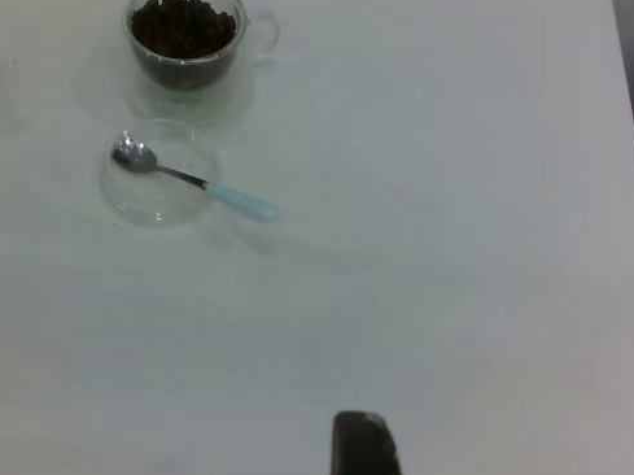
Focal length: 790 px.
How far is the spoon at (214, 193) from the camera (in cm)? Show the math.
Real span ≈ 12.6 cm
Edges: (115, 144), (269, 221)
Apparent span = √((269 - 115)² + (221 - 144)²) = 172 px
Distance from the camera = focal length × real span / apparent span = 790 × 12.6 / 172 = 57.9 cm
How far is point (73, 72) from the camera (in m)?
0.609
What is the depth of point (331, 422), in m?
0.474
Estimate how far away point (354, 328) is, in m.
0.506
